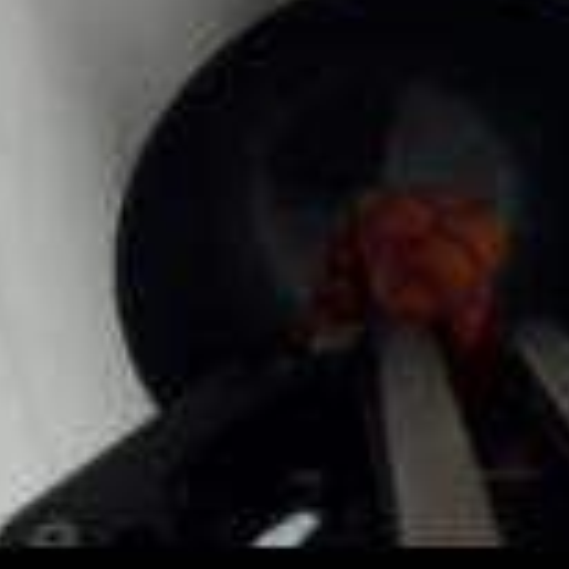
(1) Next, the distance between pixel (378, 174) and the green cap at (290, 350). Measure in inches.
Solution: I don't see the green cap anywhere in the frame.
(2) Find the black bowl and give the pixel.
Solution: (212, 218)
